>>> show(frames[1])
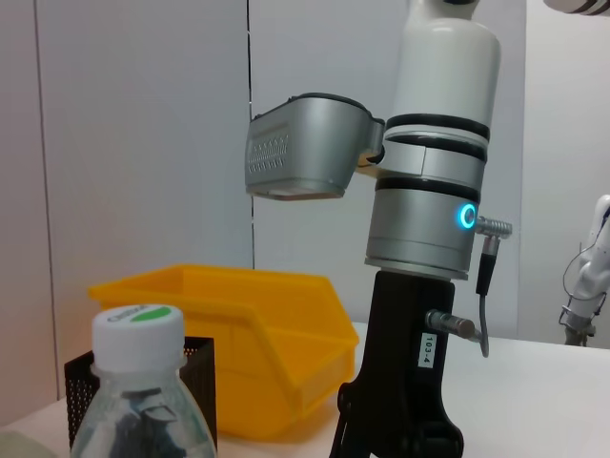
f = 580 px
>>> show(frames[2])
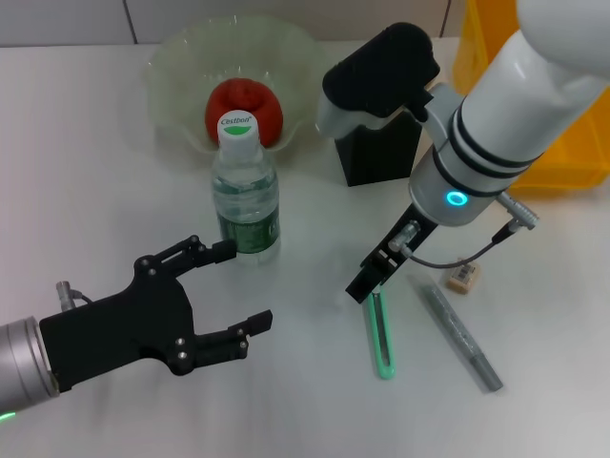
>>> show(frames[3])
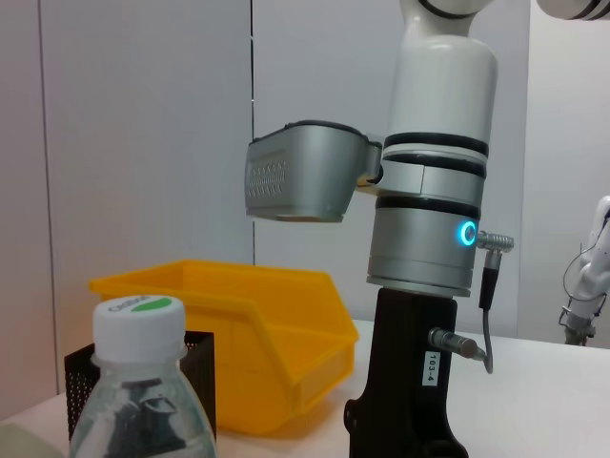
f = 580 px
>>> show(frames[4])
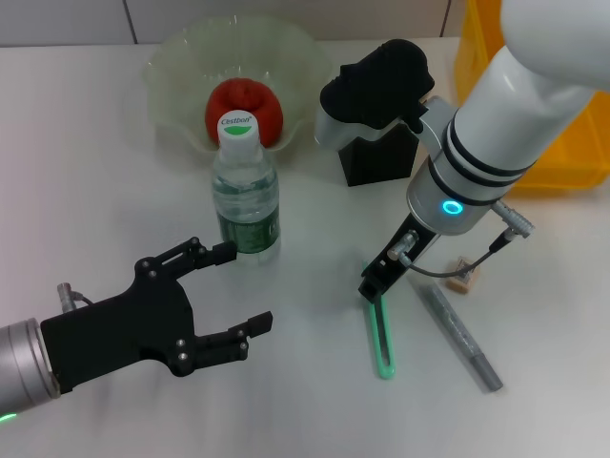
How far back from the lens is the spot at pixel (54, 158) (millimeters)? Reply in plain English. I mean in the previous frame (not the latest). The estimated depth of the spot at pixel (54, 158) from the camera is 570 millimeters.
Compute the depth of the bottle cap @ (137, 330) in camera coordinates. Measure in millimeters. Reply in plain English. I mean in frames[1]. From the lens, the bottle cap @ (137, 330) is about 206 millimeters away.
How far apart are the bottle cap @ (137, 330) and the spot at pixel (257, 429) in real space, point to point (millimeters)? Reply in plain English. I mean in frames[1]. The spot at pixel (257, 429) lies at a distance from the bottle cap @ (137, 330) of about 305 millimeters.
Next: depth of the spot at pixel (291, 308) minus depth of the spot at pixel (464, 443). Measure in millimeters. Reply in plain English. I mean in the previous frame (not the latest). The spot at pixel (291, 308) sits deeper in the scene than the spot at pixel (464, 443), by 108 millimeters.
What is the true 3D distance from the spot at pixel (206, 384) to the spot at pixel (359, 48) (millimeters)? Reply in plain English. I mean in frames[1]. Taking depth into account, the spot at pixel (206, 384) and the spot at pixel (359, 48) are 606 millimeters apart.
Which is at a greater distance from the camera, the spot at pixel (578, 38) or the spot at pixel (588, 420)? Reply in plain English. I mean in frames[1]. Measured from the camera, the farther of the spot at pixel (578, 38) and the spot at pixel (588, 420) is the spot at pixel (578, 38).
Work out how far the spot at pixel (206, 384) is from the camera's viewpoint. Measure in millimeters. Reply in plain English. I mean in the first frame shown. Looking through the camera, the spot at pixel (206, 384) is about 398 millimeters away.
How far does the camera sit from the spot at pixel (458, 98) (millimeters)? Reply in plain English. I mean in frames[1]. The camera sees the spot at pixel (458, 98) at a depth of 331 millimeters.
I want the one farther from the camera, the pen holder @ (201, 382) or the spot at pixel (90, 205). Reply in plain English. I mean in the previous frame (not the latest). Looking at the pen holder @ (201, 382) and the spot at pixel (90, 205), the one further back is the spot at pixel (90, 205).
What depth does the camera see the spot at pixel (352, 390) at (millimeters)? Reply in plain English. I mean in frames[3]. Seen from the camera, the spot at pixel (352, 390) lies at a depth of 593 millimeters.
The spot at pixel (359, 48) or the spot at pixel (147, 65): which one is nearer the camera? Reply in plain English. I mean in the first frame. Of the spot at pixel (359, 48) and the spot at pixel (147, 65), the camera is closer to the spot at pixel (147, 65).
